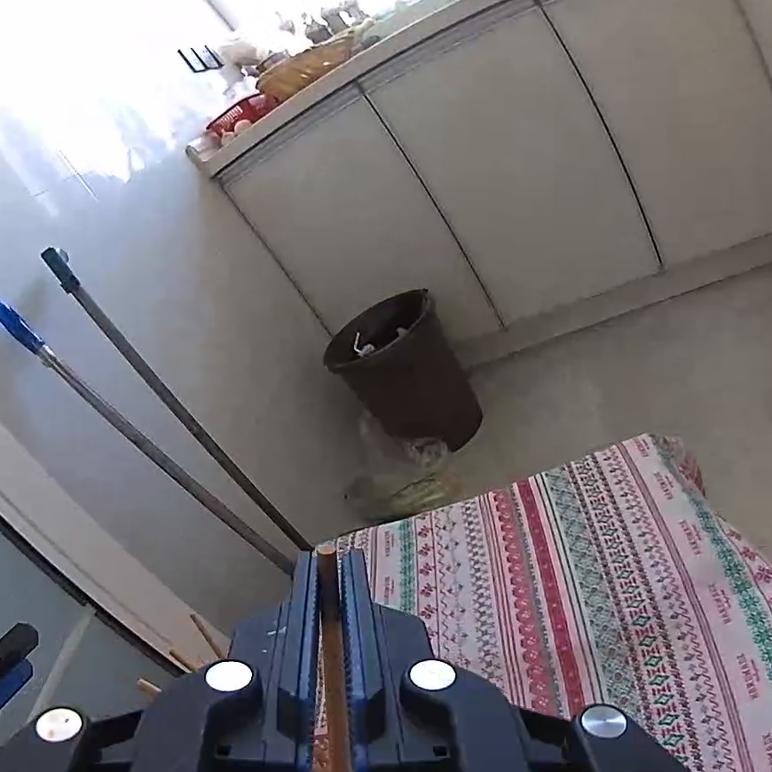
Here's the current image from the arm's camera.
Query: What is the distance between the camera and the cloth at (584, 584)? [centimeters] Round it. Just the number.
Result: 44
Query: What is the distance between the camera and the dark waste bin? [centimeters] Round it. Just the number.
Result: 104
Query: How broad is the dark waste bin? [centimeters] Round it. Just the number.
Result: 21
